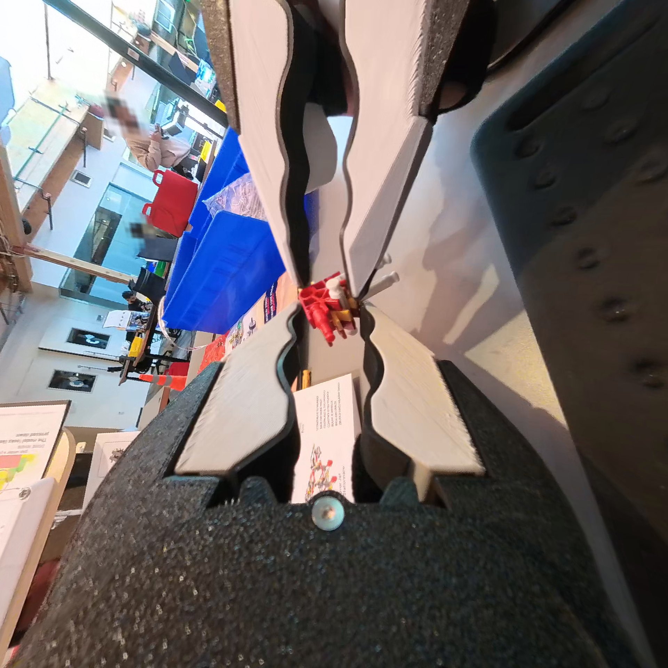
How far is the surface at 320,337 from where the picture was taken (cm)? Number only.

25.5

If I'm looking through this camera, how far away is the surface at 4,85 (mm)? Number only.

2902

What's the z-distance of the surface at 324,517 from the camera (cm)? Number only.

5.2

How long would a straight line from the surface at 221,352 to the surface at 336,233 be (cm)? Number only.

30.1

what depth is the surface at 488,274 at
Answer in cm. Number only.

14.8

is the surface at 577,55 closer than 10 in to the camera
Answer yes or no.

Yes

